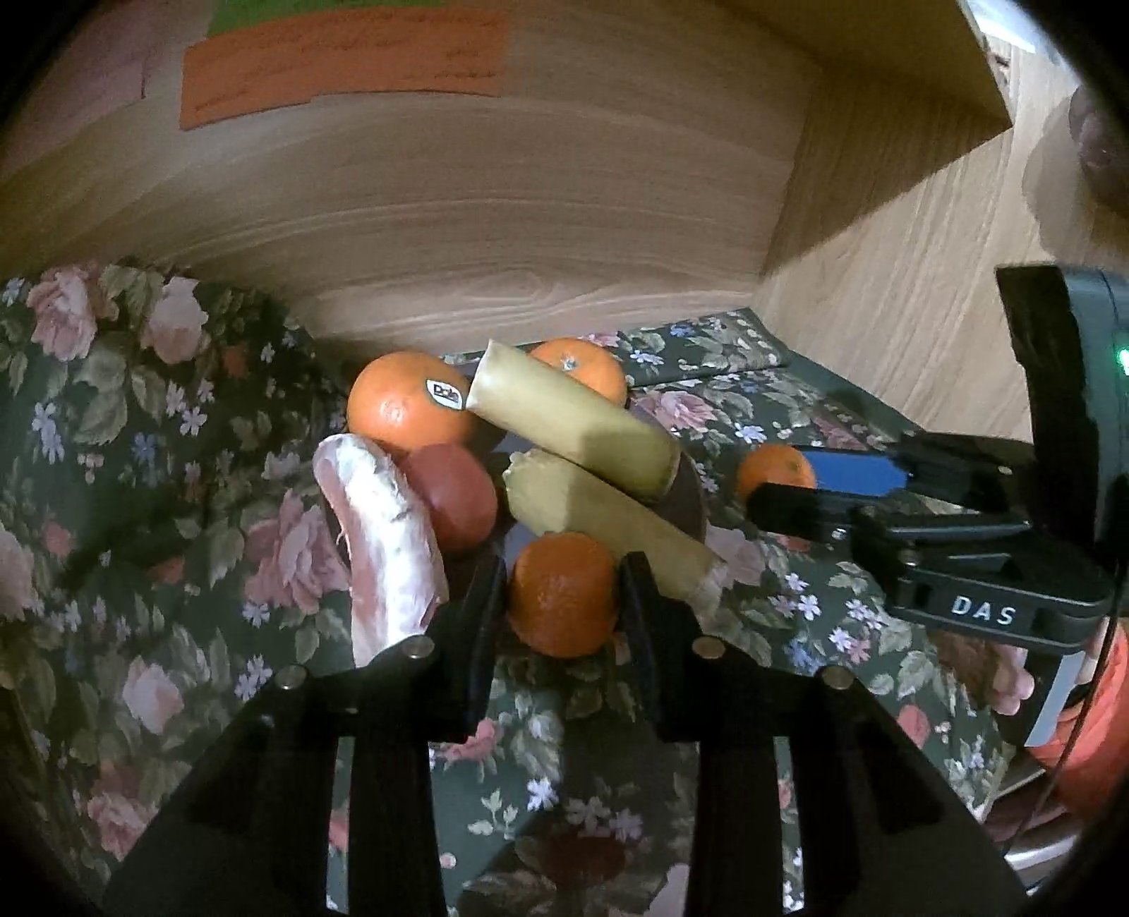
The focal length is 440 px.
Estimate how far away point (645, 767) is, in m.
0.132
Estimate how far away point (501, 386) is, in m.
0.185
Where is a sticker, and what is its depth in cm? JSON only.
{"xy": [449, 396], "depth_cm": 19.3}
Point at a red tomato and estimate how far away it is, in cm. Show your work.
Position in the image: (449, 479)
Opposite edges: (431, 444), (480, 543)
Size in pixels = sqrt((480 - 431)^2 + (543 - 444)^2) = 110 px
True size: about 4.5 cm
Distance from the camera = focal length * true size / size in pixels = 440 * 4.5 / 110 = 18.0 cm
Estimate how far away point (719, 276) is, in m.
0.399
